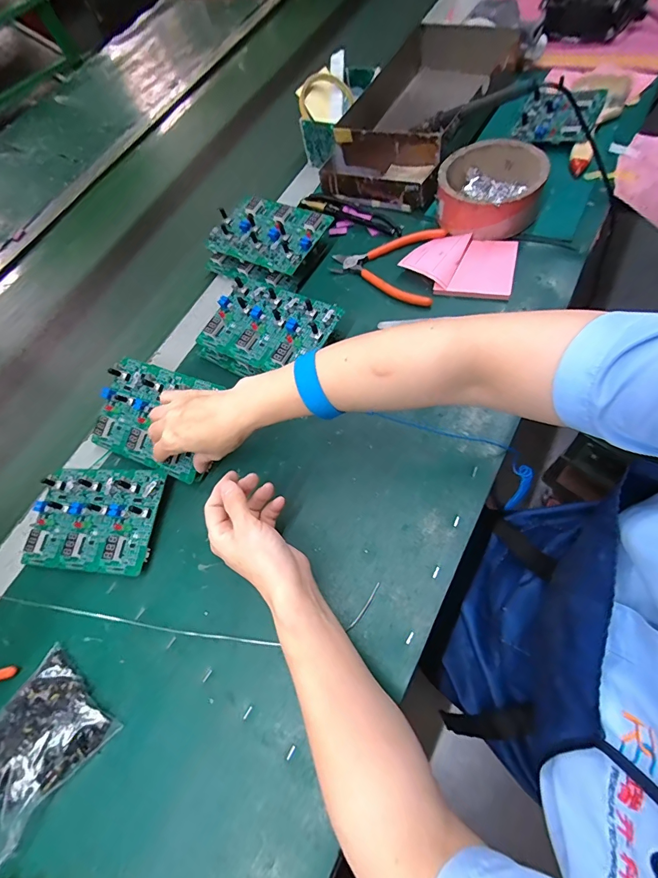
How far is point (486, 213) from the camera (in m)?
0.47
